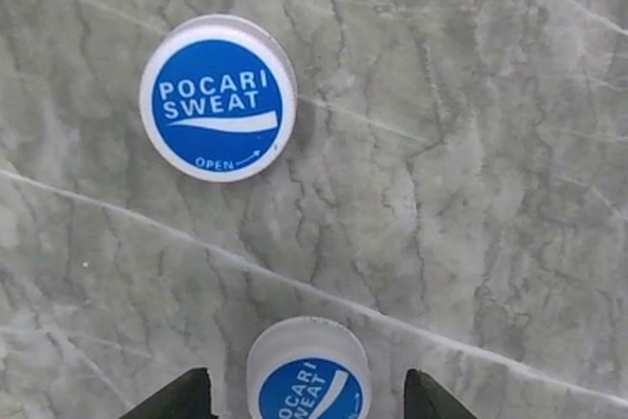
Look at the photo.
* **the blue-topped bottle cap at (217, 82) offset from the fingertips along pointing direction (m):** 0.027
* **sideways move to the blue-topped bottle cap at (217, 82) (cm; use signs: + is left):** 1.5
